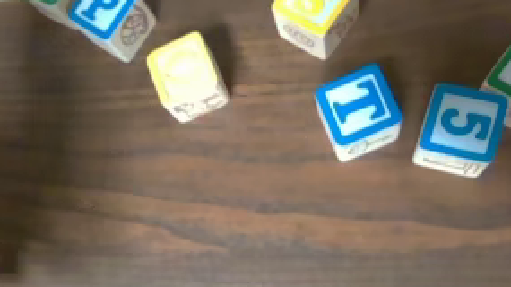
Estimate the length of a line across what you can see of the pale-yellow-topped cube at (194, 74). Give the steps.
Actual size ≈ 3.0 cm
Edges: (158, 91), (215, 66)
Size in pixels = √((215 − 158)² + (91 − 66)²) = 62 px
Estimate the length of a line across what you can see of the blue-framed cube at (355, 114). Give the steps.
Actual size ≈ 3.3 cm
Edges: (324, 129), (395, 97)
Size in pixels = √((395 − 324)² + (129 − 97)²) = 78 px
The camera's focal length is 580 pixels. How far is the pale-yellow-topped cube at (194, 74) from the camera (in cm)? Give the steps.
Distance = focal length × actual size / size in pixels = 580 × 3.0 / 62 = 28.1 cm
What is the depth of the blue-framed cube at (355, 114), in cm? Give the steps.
Distance = focal length × actual size / size in pixels = 580 × 3.3 / 78 = 24.5 cm
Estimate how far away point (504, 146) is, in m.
0.267
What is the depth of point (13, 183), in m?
0.338
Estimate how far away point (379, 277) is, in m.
0.276
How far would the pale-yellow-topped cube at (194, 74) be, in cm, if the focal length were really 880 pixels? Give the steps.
Distance = focal length × actual size / size in pixels = 880 × 3.0 / 62 = 42.6 cm
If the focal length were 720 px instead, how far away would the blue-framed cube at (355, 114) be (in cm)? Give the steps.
Distance = focal length × actual size / size in pixels = 720 × 3.3 / 78 = 30.5 cm
